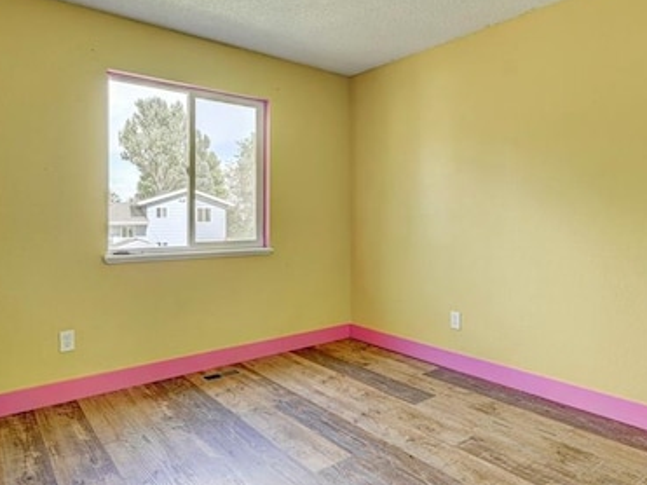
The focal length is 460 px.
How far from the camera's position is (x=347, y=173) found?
4281mm

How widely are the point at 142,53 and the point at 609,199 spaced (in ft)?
10.0

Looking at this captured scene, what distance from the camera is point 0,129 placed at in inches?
104

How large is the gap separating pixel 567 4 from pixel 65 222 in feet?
10.8

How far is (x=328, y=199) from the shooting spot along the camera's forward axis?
4170 millimetres

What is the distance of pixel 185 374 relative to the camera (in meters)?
3.35

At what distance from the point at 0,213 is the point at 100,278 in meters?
0.65

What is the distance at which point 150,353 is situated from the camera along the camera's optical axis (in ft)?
10.6

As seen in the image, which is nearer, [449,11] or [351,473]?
[351,473]

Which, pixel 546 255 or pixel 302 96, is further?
pixel 302 96

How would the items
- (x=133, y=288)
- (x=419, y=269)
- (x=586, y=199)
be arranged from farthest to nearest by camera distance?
(x=419, y=269), (x=133, y=288), (x=586, y=199)

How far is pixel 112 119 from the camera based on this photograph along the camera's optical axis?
303 centimetres

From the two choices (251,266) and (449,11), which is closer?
(449,11)

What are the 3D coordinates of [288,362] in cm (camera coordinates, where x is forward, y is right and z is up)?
(365, -26, -90)

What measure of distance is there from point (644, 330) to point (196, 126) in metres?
3.13

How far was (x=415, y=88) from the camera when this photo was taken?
363 centimetres

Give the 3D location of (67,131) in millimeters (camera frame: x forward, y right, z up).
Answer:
(2825, -1550, 681)

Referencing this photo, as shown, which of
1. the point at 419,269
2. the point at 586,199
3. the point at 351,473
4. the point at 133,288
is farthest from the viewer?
the point at 419,269

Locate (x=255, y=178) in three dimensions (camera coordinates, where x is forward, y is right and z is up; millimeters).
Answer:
(3805, -553, 534)

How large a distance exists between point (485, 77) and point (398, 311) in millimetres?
1939

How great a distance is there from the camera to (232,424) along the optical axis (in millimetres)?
2600

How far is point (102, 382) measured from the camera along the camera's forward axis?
3025 millimetres

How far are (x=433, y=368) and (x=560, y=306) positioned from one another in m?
1.05
